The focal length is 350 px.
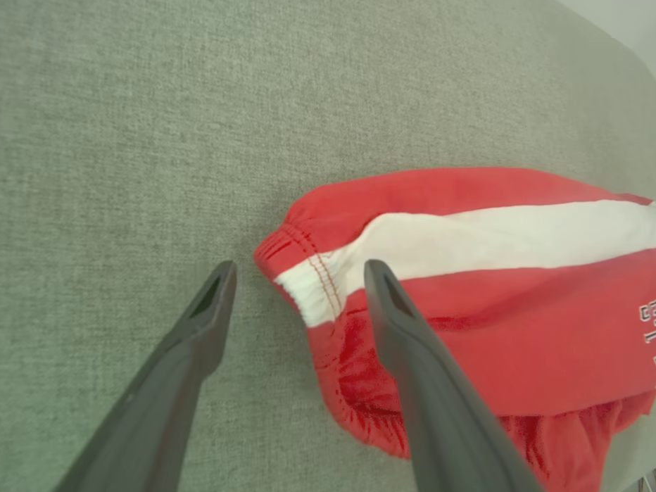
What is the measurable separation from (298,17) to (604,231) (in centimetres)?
21.0

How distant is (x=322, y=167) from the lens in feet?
0.503

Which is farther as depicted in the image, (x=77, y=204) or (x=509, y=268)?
(x=509, y=268)

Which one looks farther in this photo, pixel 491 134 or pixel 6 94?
pixel 491 134

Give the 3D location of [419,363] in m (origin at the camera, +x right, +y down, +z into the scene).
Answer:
(0.020, 0.026, 0.075)

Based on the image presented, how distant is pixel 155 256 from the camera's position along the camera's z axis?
0.112m

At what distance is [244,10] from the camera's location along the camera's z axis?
149mm

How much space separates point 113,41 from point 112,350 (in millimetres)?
109

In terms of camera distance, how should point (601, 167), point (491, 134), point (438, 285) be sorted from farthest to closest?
point (601, 167) → point (491, 134) → point (438, 285)

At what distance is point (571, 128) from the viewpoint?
28.7 cm

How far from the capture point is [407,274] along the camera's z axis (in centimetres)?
14.3

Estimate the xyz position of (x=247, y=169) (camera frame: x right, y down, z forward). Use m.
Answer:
(-0.031, -0.030, 0.135)

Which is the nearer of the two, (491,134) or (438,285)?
(438,285)

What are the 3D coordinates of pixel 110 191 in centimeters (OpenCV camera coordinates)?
(-7.2, -1.8, 10.8)

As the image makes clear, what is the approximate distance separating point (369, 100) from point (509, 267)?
10.6 centimetres

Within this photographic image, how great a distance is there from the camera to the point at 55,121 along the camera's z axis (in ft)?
0.339

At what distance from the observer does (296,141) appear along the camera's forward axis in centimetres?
14.9

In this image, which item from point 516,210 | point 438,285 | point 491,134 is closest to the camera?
point 438,285

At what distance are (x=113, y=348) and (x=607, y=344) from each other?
0.223 m

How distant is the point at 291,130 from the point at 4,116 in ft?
0.327

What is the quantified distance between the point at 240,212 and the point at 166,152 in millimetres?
34

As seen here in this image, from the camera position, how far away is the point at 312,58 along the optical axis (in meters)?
0.162

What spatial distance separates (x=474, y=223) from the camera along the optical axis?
16.7 centimetres
